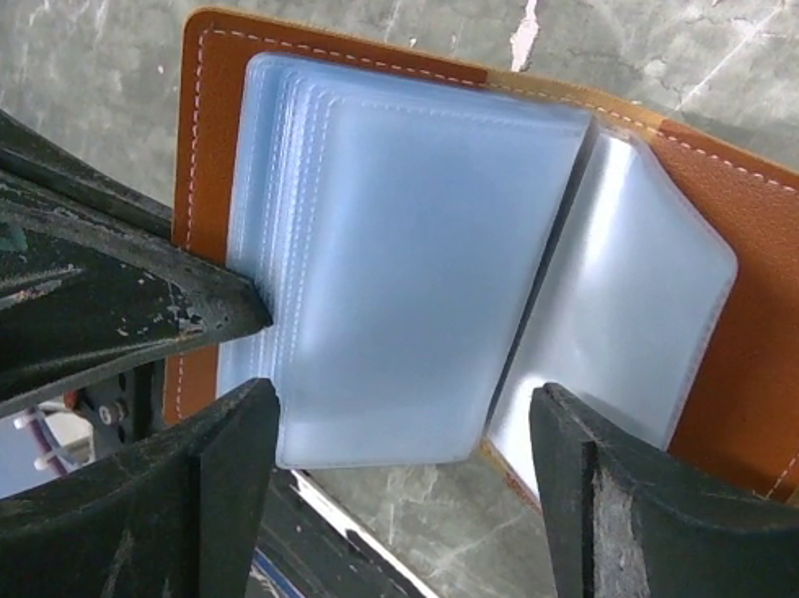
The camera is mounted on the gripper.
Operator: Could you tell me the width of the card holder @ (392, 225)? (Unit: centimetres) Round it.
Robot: I'd put it at 7 cm.
